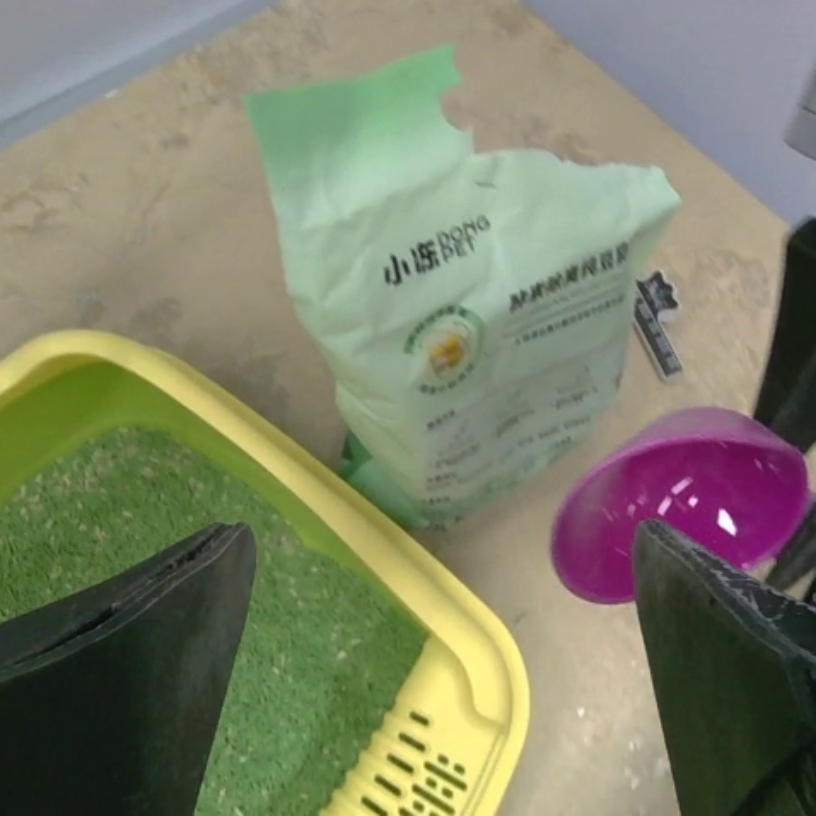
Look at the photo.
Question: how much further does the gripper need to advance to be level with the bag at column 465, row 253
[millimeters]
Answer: Around 219 millimeters.

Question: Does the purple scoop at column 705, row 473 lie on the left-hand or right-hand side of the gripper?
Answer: Right.

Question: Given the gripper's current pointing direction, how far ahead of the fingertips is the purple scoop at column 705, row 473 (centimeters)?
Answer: Around 6.0 centimeters.

